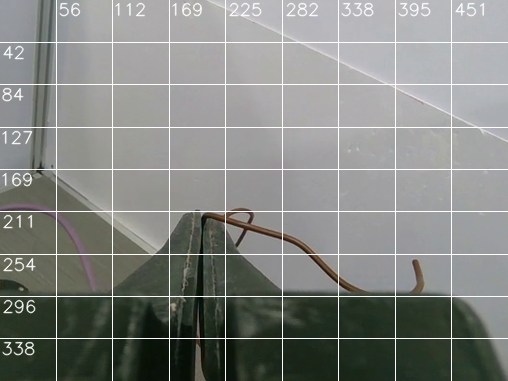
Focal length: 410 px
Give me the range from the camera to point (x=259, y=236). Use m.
0.870
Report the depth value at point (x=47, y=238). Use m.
0.919
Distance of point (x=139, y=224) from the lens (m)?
1.025
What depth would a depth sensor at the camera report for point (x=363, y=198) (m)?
0.741
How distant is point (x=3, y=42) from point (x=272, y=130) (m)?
0.634
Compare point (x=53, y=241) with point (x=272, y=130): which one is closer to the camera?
point (x=272, y=130)
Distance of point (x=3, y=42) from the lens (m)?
0.854
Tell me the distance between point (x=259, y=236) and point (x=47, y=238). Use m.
0.493
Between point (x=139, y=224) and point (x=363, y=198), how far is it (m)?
0.558
